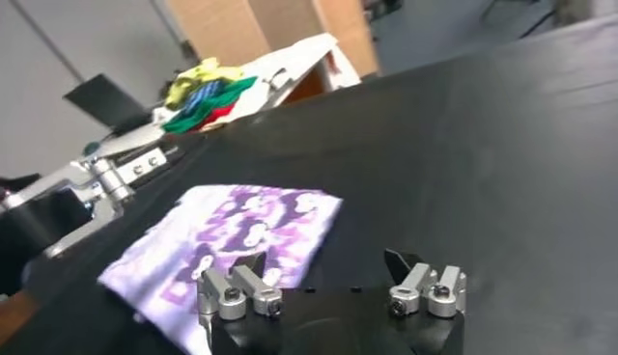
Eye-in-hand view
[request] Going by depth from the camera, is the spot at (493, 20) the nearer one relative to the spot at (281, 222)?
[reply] no
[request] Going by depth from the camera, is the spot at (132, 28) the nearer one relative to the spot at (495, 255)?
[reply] no
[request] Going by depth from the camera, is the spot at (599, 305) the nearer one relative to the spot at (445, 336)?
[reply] no
